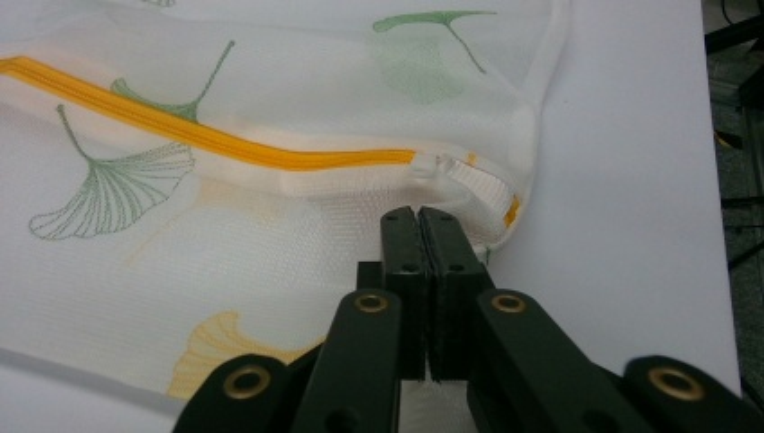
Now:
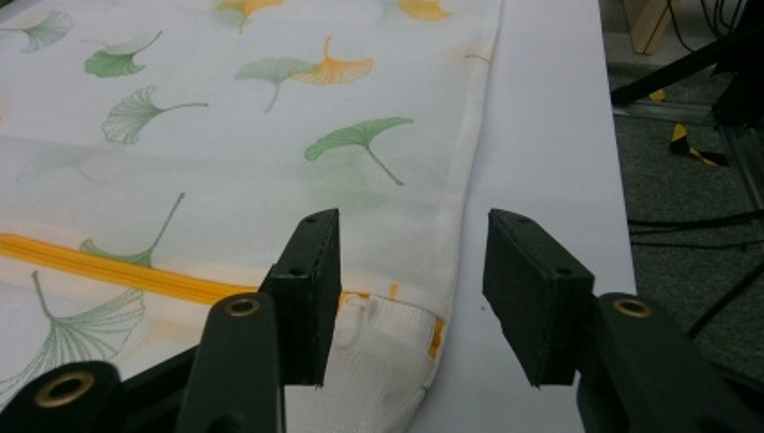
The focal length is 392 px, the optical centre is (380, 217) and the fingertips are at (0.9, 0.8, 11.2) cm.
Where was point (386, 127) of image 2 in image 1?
[467, 13]
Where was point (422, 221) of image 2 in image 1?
[502, 111]
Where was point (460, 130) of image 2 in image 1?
[546, 30]
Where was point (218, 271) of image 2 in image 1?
[276, 136]
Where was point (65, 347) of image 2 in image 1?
[109, 188]
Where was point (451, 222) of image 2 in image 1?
[531, 119]
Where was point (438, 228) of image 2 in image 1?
[517, 123]
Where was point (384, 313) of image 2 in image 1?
[462, 170]
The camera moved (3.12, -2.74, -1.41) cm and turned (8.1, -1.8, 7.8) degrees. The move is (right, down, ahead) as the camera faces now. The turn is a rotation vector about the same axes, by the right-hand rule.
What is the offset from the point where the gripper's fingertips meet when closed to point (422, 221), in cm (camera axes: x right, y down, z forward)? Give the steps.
In image 1: (502, 111)
Lens distortion: small
Without the rotation = (502, 111) rotated by (-8.1, 1.8, -7.8) degrees = (500, 152)
Shift in x = 500 - 422 = 78 px
Pixels from centre = 500 - 380 = 120 px
Depth = (focal length * move right - pixels from centre * move ahead) / shift = (392 * 3.12 - 120 * (-1.41)) / 78 = (1223.04 - (-169.2)) / 78 = 1392.24 / 78 = 17.8 cm
Right of the camera = (x - centre x) * depth / focal length = (422 - 380) * 17.8 / 392 = 1.9 cm
Down from the camera = (y - centre y) * depth / focal length = (221 - 217) * 17.8 / 392 = 0.2 cm
From the fingertips = (right, down, depth) - fingertips = (1.9, 0.2, 17.8) - (0.9, 0.8, 11.2) = (1.0, -0.6, 6.6) cm
Would closing now pinch that exact spot? no
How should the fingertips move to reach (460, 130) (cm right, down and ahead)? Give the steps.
In image 1: (546, 30)
Lens distortion: small
Without the rotation = (546, 30) rotated by (-8.1, 1.8, -7.8) degrees = (528, 72)
Shift in x = 528 - 460 = 68 px
Pixels from centre = 528 - 380 = 148 px
Depth = (focal length * move right - pixels from centre * move ahead) / shift = (392 * 3.12 - 148 * (-1.41)) / 68 = (1223.04 - (-208.68)) / 68 = 1431.72 / 68 = 21.1 cm
Right of the camera = (x - centre x) * depth / focal length = (460 - 380) * 21.1 / 392 = 4.3 cm
Down from the camera = (y - centre y) * depth / focal length = (130 - 217) * 21.1 / 392 = -4.7 cm
From the fingertips = (right, down, depth) - fingertips = (4.3, -4.7, 21.1) - (0.9, 0.8, 11.2) = (3.4, -5.5, 9.9) cm
Would closing now pinch that exact spot? no
